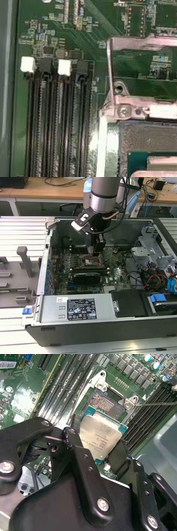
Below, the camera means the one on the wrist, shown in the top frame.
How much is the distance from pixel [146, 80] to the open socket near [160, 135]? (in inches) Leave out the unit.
1.3
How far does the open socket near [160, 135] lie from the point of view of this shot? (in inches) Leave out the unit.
8.6
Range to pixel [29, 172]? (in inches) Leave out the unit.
9.3
